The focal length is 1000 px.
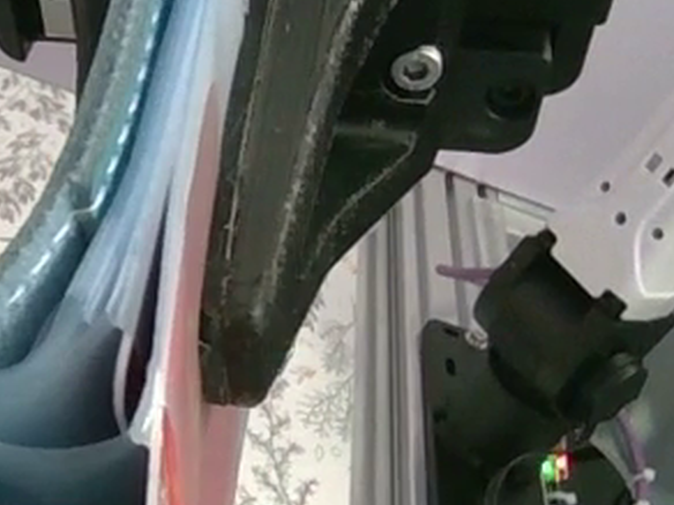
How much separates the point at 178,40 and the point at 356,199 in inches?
1.84

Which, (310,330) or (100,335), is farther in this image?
(310,330)

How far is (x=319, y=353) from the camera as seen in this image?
2.091ft

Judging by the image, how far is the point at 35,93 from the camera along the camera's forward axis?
0.726m

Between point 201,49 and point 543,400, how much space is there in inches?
19.18

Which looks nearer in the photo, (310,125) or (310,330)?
(310,125)

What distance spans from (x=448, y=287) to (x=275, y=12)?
658 millimetres

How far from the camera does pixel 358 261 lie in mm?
732

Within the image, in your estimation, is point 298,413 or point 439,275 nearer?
point 298,413

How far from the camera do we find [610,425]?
2.295 feet

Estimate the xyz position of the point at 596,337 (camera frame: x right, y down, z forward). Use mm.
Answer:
(123, 42, 518)

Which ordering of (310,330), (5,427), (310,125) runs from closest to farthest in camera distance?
(5,427), (310,125), (310,330)

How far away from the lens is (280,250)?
3.79 inches

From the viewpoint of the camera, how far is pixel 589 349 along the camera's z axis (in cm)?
52.2

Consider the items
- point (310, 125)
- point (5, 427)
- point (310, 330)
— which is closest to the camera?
point (5, 427)

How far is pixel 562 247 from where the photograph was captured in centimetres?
53.2

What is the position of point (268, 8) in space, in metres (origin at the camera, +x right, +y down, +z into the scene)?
(-0.007, -0.024, 0.101)

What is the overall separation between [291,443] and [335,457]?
2.7cm

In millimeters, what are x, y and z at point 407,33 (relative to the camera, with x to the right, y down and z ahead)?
(9, -29, 138)

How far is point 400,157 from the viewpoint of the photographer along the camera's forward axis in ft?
0.477

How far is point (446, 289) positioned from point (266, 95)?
0.657 meters

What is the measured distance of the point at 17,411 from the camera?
78 mm
